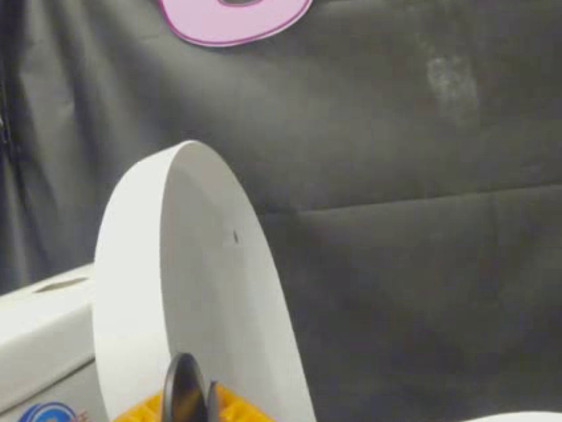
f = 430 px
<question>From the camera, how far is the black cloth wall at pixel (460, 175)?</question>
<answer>around 659 mm</answer>
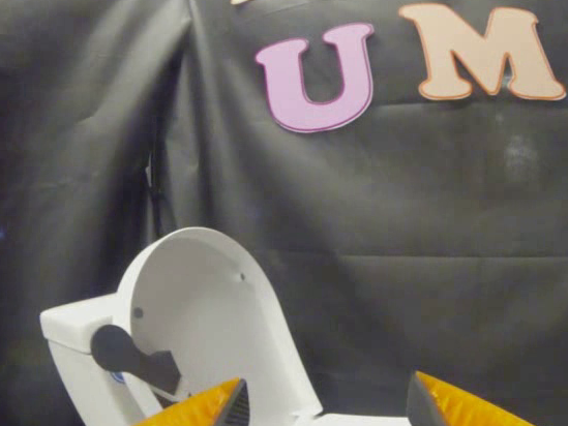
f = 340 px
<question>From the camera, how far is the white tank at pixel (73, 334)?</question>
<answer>around 272 mm</answer>
